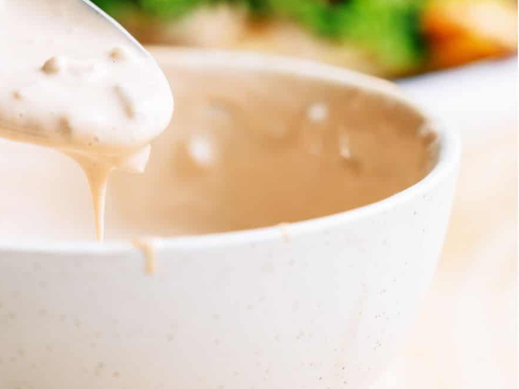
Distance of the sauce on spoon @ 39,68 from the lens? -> It's 29.5 centimeters away.
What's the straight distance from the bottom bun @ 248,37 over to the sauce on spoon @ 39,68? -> About 20.5 centimeters apart.
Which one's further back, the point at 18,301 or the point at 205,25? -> The point at 205,25.
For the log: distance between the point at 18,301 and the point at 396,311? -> I get 6.2 centimeters.
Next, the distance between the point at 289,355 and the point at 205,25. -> They're about 22.8 centimeters apart.
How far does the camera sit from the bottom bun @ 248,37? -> Looks like 49.5 centimeters.
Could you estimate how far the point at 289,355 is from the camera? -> It's 27.1 centimeters away.
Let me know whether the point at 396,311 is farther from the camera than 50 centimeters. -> no
